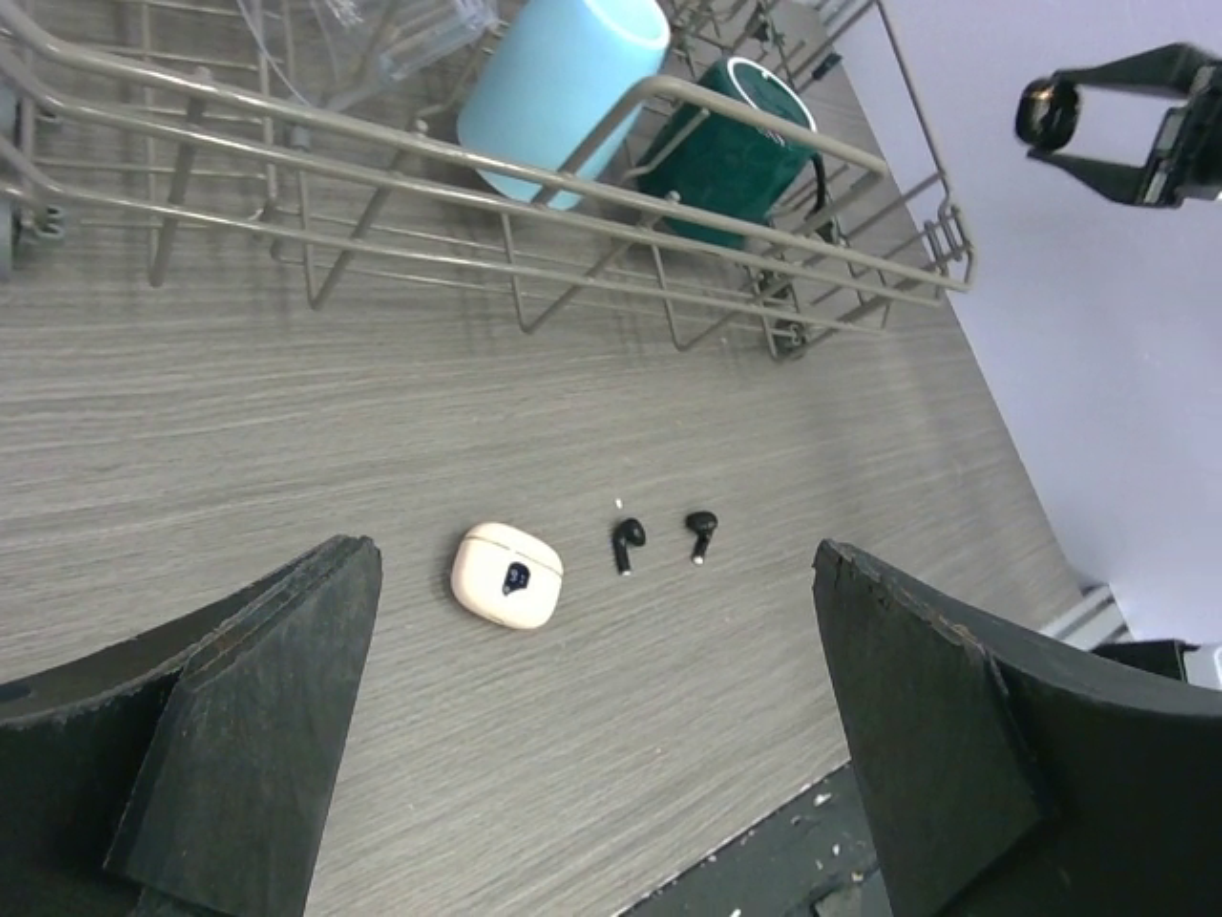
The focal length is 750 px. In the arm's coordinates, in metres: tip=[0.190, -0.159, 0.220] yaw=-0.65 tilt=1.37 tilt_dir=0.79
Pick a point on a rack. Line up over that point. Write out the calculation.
Rack: at (188, 138)
Spot straight below the gripper: (319, 694)
Error right in the picture ≈ -0.093 m
Error up in the picture ≈ 0.127 m
Picture right, in the arm's axes = (cos(yaw), sin(yaw)) = (cos(-0.65), sin(-0.65)) = (0.796, -0.605)
Picture up, in the arm's axes = (-sin(yaw), cos(yaw)) = (0.605, 0.796)
Move = error right × picture right + error up × picture up = -0.093 × (0.796, -0.605) + 0.127 × (0.605, 0.796) = (0.003, 0.157) m
Target = tip + move = (0.190, -0.159) + (0.003, 0.157) = (0.193, -0.002) m
Length of the move = √(0.003² + 0.157²) = 0.157 m
Lined up before the move (within 0.02 m)? 0.157 ≥ 0.02, so no
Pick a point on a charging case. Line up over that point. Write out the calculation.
Charging case: at (506, 574)
Spot straight below the gripper: (319, 694)
Error right in the picture ≈ 0.070 m
Error up in the picture ≈ 0.057 m
Picture right, in the arm's axes = (cos(yaw), sin(yaw)) = (cos(-0.65), sin(-0.65)) = (0.796, -0.605)
Picture up, in the arm's axes = (-sin(yaw), cos(yaw)) = (0.605, 0.796)
Move = error right × picture right + error up × picture up = 0.070 × (0.796, -0.605) + 0.057 × (0.605, 0.796) = (0.090, 0.003) m
Target = tip + move = (0.190, -0.159) + (0.090, 0.003) = (0.280, -0.156) m
Length of the move = √(0.090² + 0.003²) = 0.090 m
Lined up before the move (within 0.02 m)? 0.090 ≥ 0.02, so no
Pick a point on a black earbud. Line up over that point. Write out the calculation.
Black earbud: at (631, 533)
Spot straight below the gripper: (319, 694)
Error right in the picture ≈ 0.149 m
Error up in the picture ≈ 0.097 m
Picture right, in the arm's axes = (cos(yaw), sin(yaw)) = (cos(-0.65), sin(-0.65)) = (0.796, -0.605)
Picture up, in the arm's axes = (-sin(yaw), cos(yaw)) = (0.605, 0.796)
Move = error right × picture right + error up × picture up = 0.149 × (0.796, -0.605) + 0.097 × (0.605, 0.796) = (0.177, -0.013) m
Target = tip + move = (0.190, -0.159) + (0.177, -0.013) = (0.367, -0.172) m
Length of the move = √(0.177² + (-0.013)²) = 0.177 m
Lined up before the move (within 0.02 m)? 0.177 ≥ 0.02, so no
